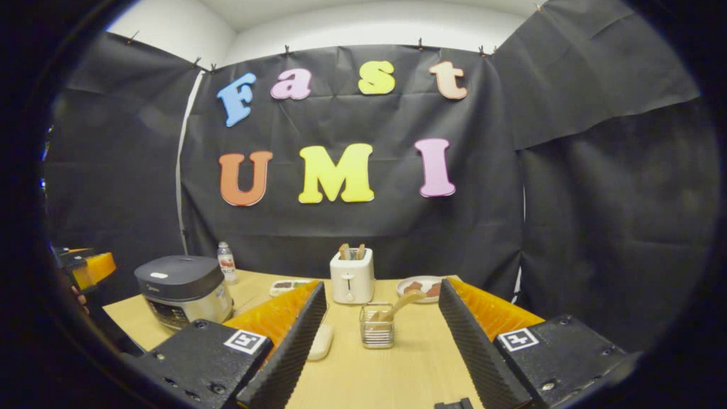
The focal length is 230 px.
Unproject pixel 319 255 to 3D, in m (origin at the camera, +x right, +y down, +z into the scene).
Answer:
(-0.210, 0.275, 1.049)

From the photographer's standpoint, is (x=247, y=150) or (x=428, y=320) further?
(x=247, y=150)

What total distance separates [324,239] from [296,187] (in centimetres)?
30.8

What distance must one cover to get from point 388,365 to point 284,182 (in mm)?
968

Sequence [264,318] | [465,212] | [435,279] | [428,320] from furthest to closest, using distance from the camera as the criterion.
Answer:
[465,212]
[435,279]
[428,320]
[264,318]

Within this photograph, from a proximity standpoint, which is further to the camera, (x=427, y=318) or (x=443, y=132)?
(x=443, y=132)

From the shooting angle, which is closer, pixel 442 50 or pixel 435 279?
pixel 435 279

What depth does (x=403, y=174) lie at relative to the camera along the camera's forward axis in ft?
3.388

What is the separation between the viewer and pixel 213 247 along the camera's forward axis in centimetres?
107.2

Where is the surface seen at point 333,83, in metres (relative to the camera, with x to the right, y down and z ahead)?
(-0.173, -0.743, 1.080)

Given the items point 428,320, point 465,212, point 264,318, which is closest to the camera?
point 264,318

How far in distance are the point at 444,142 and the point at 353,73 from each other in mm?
668

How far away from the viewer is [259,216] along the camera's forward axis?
1064 mm

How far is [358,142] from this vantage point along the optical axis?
1.080 m

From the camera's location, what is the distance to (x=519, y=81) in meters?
0.787

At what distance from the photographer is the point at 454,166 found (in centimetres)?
99.0

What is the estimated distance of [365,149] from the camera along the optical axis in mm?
1072

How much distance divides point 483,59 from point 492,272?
1392 millimetres

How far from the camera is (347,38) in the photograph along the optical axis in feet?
3.626

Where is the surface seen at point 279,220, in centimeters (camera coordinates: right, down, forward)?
(-41.4, 9.1, 106.3)

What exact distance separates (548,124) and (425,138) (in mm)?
601

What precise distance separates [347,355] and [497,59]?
1652 mm

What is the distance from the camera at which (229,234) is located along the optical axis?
105.8 cm
